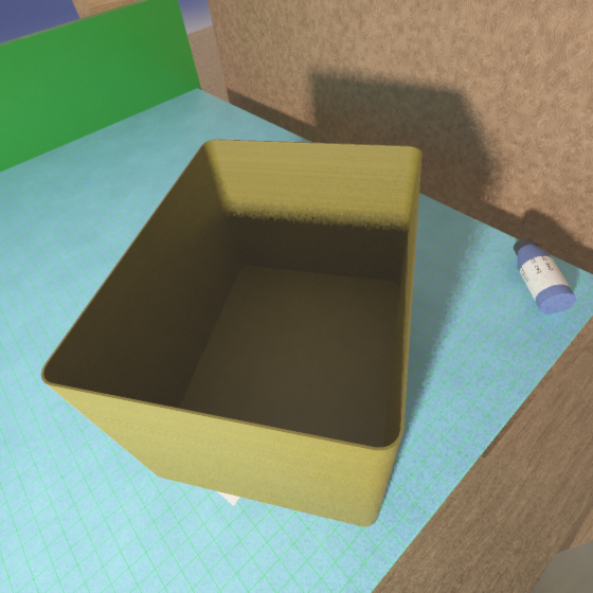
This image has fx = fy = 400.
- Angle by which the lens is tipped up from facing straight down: 40 deg
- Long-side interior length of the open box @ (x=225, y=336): 32.9 centimetres
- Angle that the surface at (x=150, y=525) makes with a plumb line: 90 deg
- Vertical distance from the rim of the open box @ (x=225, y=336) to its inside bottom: 21.6 centimetres
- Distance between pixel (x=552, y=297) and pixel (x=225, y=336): 43.3 centimetres
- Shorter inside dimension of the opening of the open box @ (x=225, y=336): 25.0 centimetres
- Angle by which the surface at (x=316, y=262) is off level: 90 deg
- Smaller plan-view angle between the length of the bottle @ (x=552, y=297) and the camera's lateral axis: 89 deg
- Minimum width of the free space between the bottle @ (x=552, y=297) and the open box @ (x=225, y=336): 16.8 centimetres
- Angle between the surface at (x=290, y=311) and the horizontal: 0 deg
